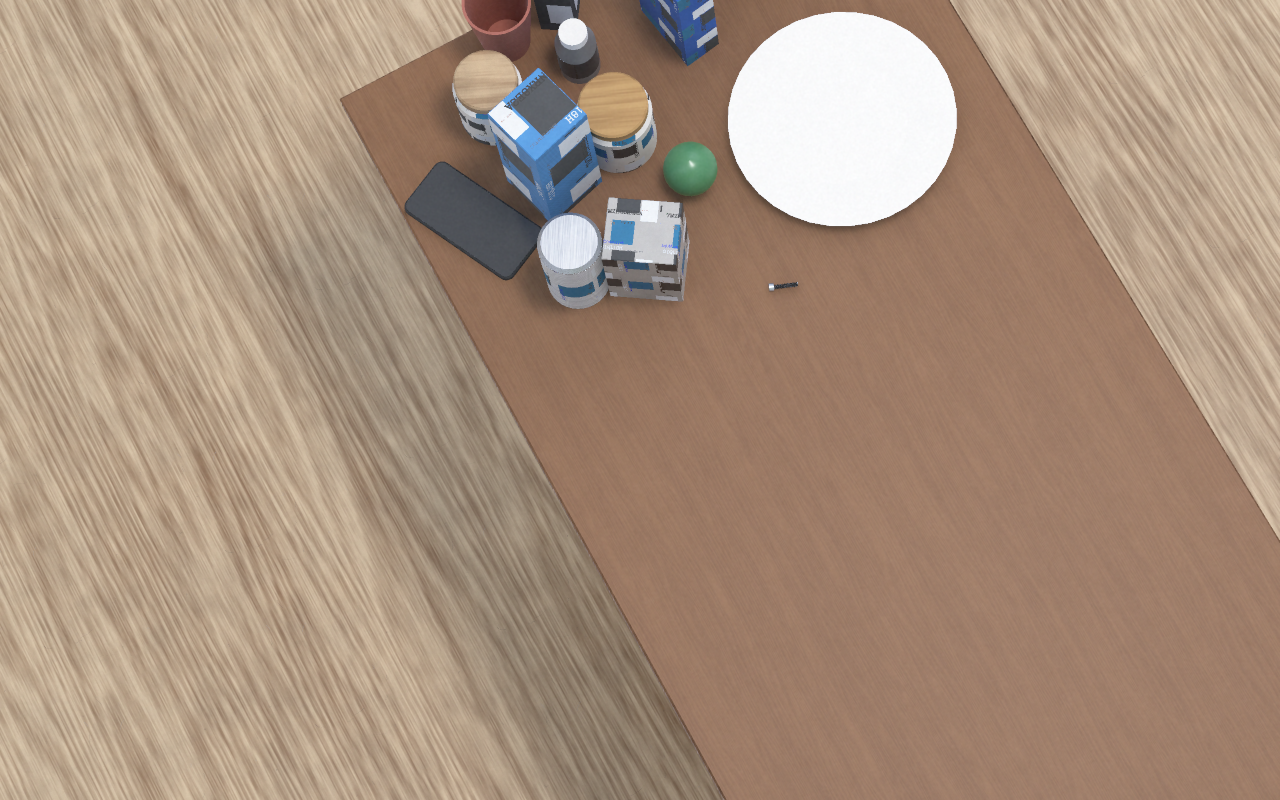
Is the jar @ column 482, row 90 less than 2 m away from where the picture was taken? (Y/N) N
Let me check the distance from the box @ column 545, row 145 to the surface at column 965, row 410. The distance is about 0.51 m.
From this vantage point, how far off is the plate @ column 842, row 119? Close to 3.96 m.
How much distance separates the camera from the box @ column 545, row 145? The camera is 3.77 m from the box @ column 545, row 145.
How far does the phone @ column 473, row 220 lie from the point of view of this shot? Estimated at 3.96 m.
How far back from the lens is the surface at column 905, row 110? Looks like 3.96 m.
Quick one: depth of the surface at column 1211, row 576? It's about 3.80 m away.
